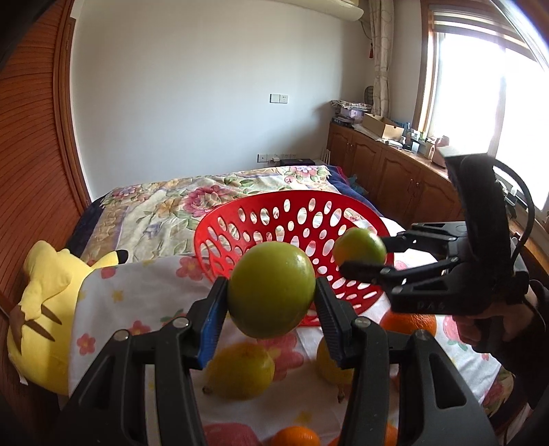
Who is nearer to the camera, the flowered cloth at <144, 285> or the red basket at <275, 213>? flowered cloth
Who is nearer to the camera, the point at <386, 152> or the green apple at <271, 288>? green apple at <271, 288>
Who is nearer to the camera, the point at <357, 91> or the point at <435, 278>? point at <435, 278>
